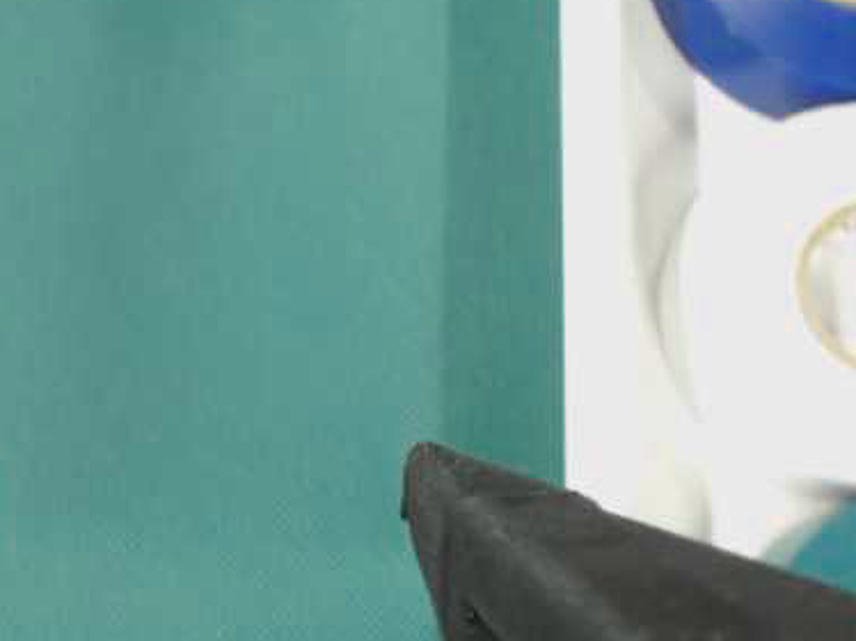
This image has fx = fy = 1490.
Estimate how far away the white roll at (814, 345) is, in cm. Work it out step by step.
Real size: about 7.3 cm
Opposite edges: (814, 111), (814, 481)
Size in the image = 481 - 111 = 370 px
Distance from the camera = focal length * real size / size in the image = 1490 * 7.3 / 370 = 29.4 cm
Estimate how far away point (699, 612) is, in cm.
9.8
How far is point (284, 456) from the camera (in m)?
0.285
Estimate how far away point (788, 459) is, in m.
0.277
